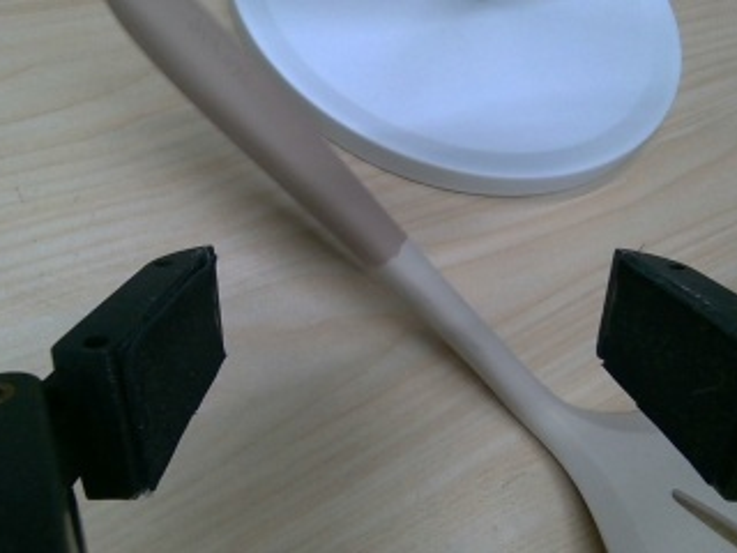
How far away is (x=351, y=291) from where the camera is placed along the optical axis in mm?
169

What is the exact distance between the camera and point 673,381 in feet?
0.274

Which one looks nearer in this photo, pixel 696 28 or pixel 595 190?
pixel 595 190

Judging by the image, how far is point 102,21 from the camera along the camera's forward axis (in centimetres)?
19.3

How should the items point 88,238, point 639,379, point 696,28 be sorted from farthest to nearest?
point 696,28, point 88,238, point 639,379

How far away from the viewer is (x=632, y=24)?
23.3 centimetres

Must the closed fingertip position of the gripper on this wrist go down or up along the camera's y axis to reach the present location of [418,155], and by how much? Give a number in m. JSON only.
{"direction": "up", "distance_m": 0.052}

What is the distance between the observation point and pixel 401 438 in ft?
0.503

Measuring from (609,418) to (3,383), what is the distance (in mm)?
155

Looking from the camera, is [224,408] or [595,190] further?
[595,190]

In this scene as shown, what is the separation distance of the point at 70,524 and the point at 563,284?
17.1 cm

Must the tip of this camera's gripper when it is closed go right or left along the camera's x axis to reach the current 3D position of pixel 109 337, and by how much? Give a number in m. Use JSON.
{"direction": "left", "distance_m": 0.048}

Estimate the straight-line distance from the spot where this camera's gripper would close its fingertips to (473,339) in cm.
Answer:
5.2

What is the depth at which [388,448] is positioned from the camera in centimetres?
15.2

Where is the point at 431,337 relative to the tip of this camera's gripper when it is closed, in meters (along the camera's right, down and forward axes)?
(0.010, 0.013, 0.054)

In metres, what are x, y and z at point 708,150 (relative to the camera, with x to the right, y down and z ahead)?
(0.156, -0.058, 0.225)

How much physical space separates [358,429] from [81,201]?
116 mm

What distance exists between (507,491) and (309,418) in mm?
65

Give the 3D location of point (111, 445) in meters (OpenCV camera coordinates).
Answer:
(-0.036, 0.024, 0.071)

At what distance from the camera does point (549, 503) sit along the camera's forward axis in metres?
0.154

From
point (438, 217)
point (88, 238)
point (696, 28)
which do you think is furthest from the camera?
point (696, 28)

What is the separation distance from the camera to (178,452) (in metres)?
0.142

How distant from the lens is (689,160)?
221 millimetres

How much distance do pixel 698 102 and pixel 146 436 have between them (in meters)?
0.275

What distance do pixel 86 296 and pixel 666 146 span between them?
0.788 ft

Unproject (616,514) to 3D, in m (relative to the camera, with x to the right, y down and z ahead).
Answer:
(0.071, 0.068, 0.141)
